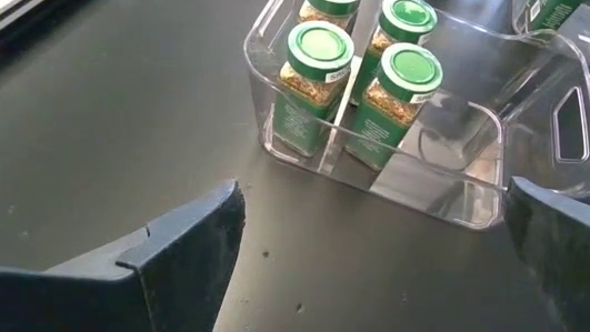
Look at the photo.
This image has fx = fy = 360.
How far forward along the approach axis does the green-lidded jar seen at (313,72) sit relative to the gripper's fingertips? About 13 cm, forward only.
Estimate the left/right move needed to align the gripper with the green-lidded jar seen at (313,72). Should be 3 cm left.
